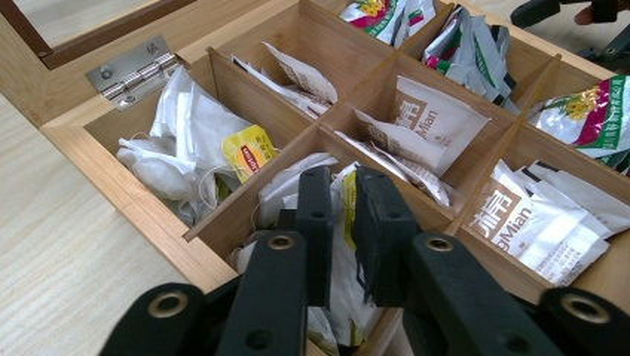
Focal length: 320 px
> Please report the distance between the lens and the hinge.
5.8 inches
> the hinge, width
0.8 inches
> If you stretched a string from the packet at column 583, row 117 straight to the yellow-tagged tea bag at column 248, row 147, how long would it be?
7.0 inches
